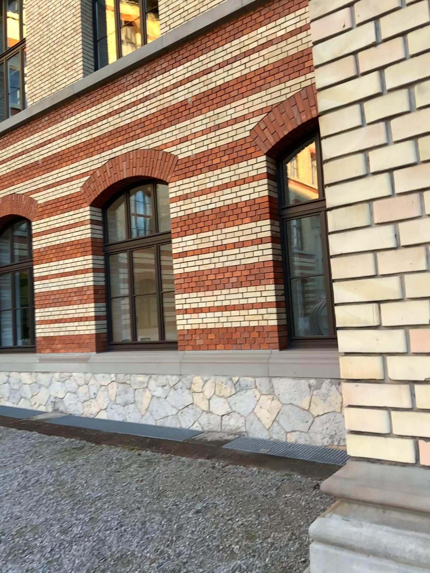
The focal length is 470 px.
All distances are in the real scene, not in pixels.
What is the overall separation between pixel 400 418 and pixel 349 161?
2.32ft

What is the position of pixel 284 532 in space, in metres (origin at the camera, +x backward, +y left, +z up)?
(-3.19, -0.47, -1.70)

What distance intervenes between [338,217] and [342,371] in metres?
0.43

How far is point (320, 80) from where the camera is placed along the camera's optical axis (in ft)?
4.58

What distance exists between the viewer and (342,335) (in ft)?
4.31

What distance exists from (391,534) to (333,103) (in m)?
1.15

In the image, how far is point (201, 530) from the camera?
330 centimetres

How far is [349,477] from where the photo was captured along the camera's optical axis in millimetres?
1277

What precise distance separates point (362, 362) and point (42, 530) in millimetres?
3133

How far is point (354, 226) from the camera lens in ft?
4.32

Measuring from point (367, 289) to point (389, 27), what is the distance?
70cm

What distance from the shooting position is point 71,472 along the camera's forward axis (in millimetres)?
4645

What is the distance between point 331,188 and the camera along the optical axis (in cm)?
137

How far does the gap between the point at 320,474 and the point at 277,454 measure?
453mm

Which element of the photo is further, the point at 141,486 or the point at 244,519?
the point at 141,486

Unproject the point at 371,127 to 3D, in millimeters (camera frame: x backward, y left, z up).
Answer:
(-1286, -428, 414)

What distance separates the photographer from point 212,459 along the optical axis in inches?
186

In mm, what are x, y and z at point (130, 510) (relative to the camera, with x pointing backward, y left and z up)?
(-3699, 656, -1795)

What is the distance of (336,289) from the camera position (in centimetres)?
133
